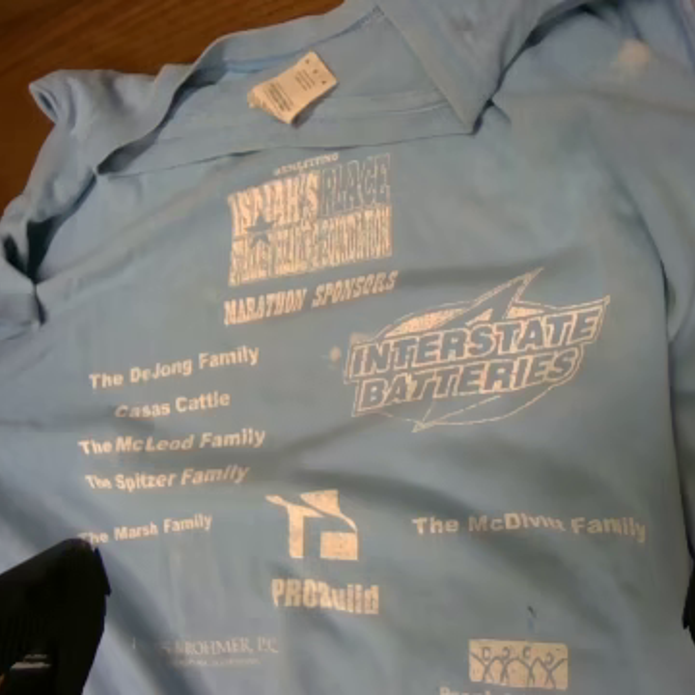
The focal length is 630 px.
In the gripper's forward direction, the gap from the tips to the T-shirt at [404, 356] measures 171 mm.
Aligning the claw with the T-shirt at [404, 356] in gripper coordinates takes 2 mm right and 45 mm down.
